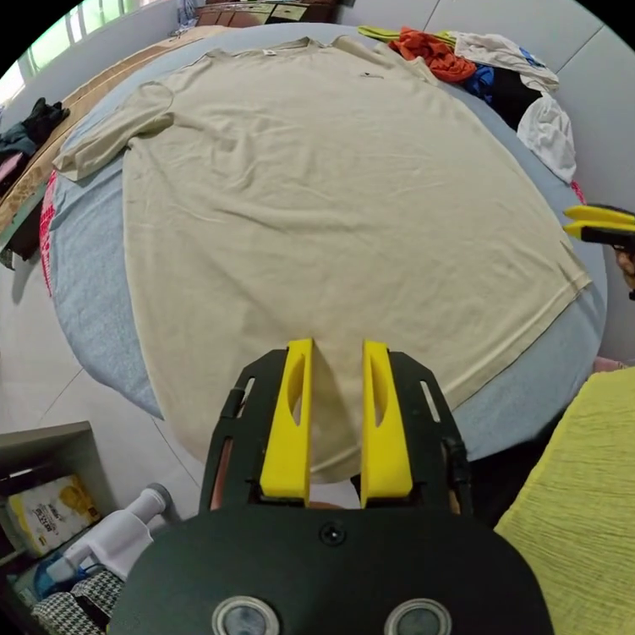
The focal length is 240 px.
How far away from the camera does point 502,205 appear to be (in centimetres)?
29.2

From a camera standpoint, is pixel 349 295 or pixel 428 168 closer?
pixel 349 295

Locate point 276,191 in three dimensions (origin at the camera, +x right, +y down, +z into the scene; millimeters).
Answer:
(-46, -139, 245)

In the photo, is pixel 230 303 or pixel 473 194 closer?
pixel 230 303

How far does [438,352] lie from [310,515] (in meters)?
0.211

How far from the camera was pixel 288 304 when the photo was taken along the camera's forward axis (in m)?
0.212

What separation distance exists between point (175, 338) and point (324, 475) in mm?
179

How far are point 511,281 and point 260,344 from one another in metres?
0.318

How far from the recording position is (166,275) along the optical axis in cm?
20.8

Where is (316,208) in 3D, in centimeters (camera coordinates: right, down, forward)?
(-0.2, -11.6, 24.3)

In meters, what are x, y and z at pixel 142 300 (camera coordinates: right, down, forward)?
(-0.172, -0.022, 0.201)

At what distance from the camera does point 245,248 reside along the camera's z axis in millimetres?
222

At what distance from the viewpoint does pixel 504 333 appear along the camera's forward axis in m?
0.231

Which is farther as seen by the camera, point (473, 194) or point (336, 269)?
point (473, 194)

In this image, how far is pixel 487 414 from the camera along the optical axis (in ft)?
0.674

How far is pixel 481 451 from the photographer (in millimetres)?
195

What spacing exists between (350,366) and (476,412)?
151mm

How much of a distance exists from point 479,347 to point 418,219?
162 mm

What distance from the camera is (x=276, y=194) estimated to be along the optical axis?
0.243m

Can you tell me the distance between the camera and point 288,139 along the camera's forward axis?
0.271 metres

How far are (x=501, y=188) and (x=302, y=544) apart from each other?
50.2cm
